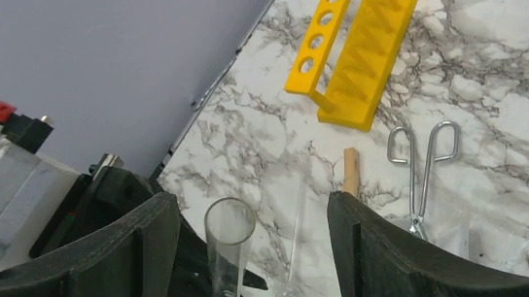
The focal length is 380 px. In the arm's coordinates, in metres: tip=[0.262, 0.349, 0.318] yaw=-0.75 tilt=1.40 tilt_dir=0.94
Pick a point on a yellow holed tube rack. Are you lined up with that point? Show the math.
Yellow holed tube rack: pixel (349, 101)
Spot straight below the gripper: (447, 285)
Offset right in the picture ≈ -0.065 m
Offset up in the picture ≈ 0.230 m
Picture right, in the arm's axes = (cos(yaw), sin(yaw)) = (cos(-0.75), sin(-0.75)) = (0.732, -0.682)
Picture up, in the arm's axes = (-sin(yaw), cos(yaw)) = (0.682, 0.732)
Move = offset right × picture right + offset up × picture up = -0.065 × (0.732, -0.682) + 0.230 × (0.682, 0.732) = (0.109, 0.213) m
New position = tip + move = (0.262, 0.349) + (0.109, 0.213) = (0.371, 0.562) m
Length of the move = √(0.109² + 0.213²) = 0.239 m
Lined up (within 0.02 m)? 0.239 ≥ 0.02, so no
